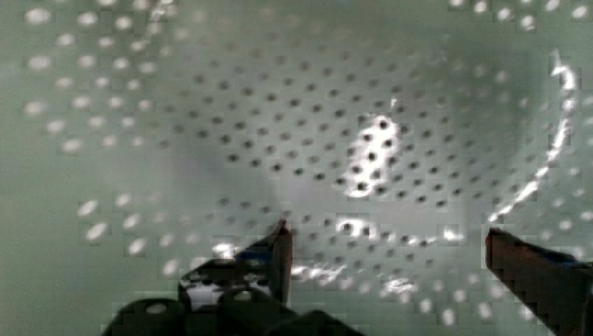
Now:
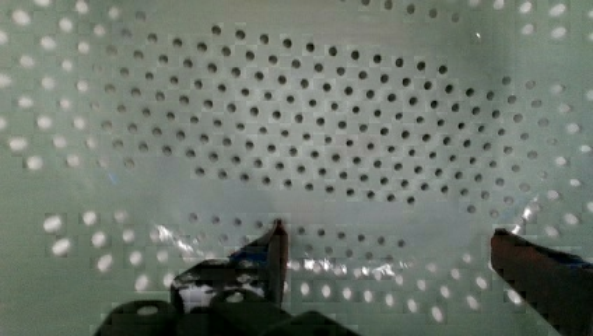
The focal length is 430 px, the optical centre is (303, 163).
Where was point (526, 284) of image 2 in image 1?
on the gripper
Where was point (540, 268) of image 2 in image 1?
on the gripper
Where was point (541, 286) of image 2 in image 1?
on the gripper
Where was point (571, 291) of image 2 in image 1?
on the gripper
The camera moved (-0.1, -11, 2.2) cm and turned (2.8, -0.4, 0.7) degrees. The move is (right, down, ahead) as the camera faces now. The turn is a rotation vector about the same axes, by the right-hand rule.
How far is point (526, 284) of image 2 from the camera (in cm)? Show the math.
In image 1: it moves with the camera, so can't triangulate
Estimated depth ~ 14.6 cm
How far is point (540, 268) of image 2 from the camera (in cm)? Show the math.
In image 1: it moves with the camera, so can't triangulate
Estimated depth ~ 13.8 cm
